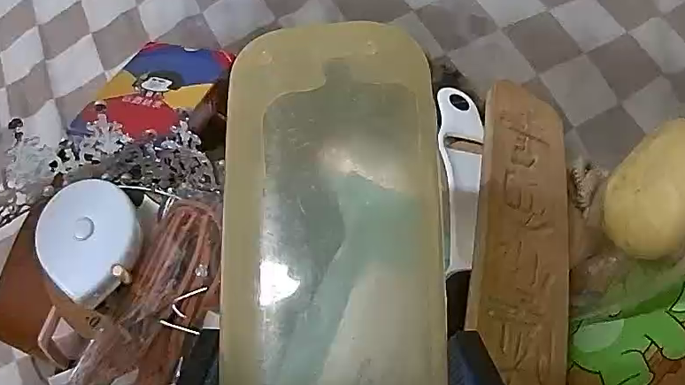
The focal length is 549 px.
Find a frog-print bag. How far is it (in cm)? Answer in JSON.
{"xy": [646, 340], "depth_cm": 17.6}
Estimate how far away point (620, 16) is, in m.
0.32
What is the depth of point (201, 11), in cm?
33.9
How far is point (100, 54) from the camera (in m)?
0.34
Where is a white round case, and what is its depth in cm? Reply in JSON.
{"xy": [91, 237], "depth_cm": 22.8}
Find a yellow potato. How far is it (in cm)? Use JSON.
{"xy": [661, 183], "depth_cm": 17.3}
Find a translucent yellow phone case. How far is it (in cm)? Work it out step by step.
Location: (332, 268)
Endpoints: (220, 300), (444, 296)
Apparent span = √((444 - 220)² + (300 - 296)²) = 224 px
Real span ≈ 4.4 cm
Distance from the camera = focal length × real span / apparent span = 549 × 4.4 / 224 = 10.8 cm
